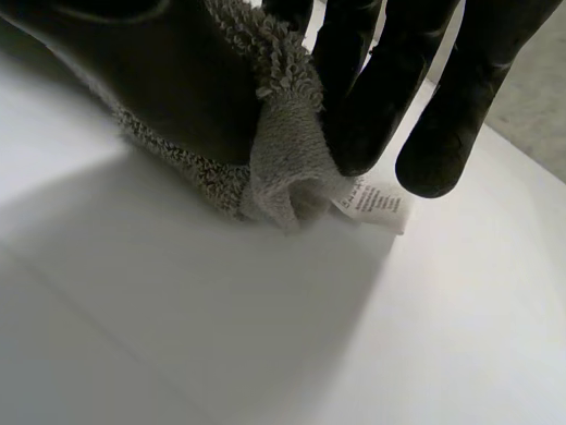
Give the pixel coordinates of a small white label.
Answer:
(372, 204)

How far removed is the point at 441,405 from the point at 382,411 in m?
0.025

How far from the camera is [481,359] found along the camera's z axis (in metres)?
0.155

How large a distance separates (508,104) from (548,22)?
0.326 feet

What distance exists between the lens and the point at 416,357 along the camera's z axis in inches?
5.41

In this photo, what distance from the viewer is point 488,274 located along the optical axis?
0.202 meters

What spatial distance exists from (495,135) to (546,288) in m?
0.342

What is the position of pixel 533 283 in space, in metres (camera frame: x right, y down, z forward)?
(0.134, 0.038, 0.224)

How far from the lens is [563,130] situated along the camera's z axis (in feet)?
1.682

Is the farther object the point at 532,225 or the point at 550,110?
the point at 550,110

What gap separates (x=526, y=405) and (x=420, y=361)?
0.048 metres

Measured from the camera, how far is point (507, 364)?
161 millimetres

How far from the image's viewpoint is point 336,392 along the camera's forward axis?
0.113m

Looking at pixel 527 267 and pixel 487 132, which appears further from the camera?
pixel 487 132

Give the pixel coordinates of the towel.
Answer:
[281, 149]

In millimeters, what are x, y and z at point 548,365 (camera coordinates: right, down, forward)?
(111, 64, 176)

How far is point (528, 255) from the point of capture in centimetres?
24.9

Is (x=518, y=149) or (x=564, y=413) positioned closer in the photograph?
(x=564, y=413)

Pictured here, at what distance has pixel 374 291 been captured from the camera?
149 millimetres
